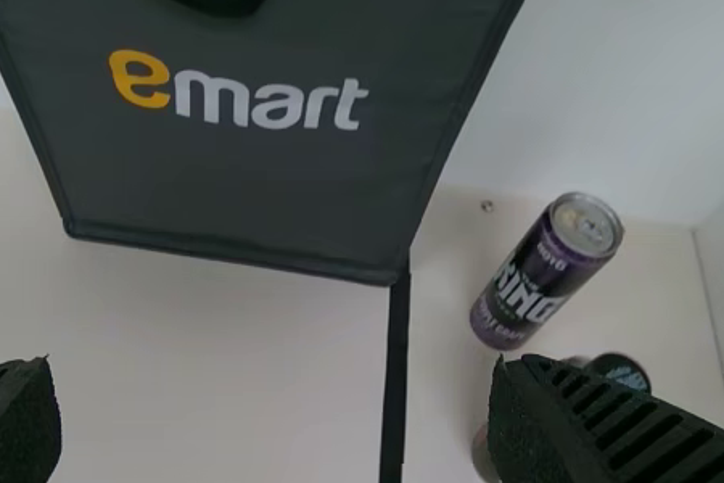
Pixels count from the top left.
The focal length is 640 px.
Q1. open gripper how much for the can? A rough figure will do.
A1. 5 centimeters

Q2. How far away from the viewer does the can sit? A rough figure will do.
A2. 45 centimeters

